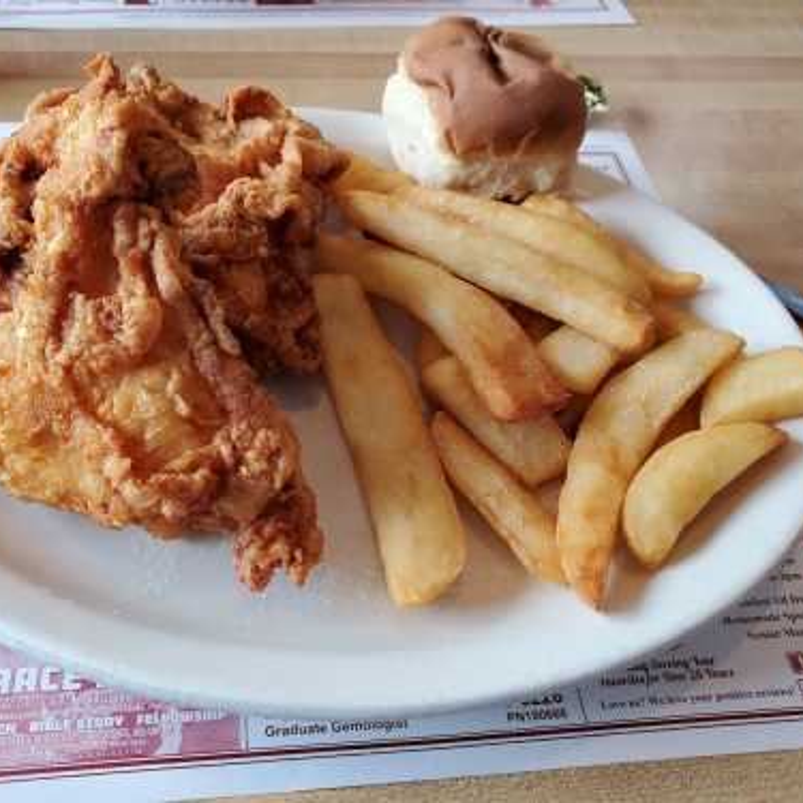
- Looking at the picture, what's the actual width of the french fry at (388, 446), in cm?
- I'd say 2.1 cm.
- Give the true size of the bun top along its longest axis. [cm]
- Around 6.4 cm, longest side.
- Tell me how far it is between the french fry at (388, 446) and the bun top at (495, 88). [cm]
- Close to 13.6 cm.
